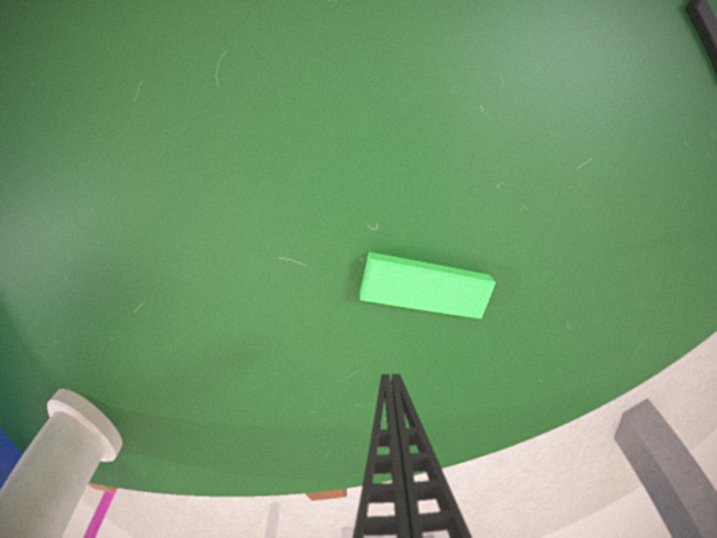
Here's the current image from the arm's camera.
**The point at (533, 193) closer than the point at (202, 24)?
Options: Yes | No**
No

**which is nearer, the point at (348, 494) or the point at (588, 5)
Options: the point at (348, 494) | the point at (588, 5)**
the point at (588, 5)

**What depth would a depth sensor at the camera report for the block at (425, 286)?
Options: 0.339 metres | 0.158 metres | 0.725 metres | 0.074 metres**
0.158 metres

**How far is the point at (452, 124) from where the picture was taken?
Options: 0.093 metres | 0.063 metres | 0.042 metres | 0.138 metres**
0.138 metres

